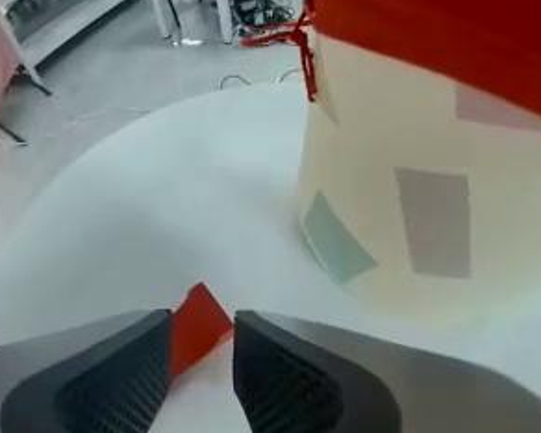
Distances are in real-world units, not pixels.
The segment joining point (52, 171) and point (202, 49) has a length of 1.1m.
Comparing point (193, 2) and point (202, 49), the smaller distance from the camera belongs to point (202, 49).
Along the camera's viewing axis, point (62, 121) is 1.2m out.
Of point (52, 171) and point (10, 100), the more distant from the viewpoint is point (10, 100).
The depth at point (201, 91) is 1.3m.
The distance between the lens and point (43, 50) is 1.3m.
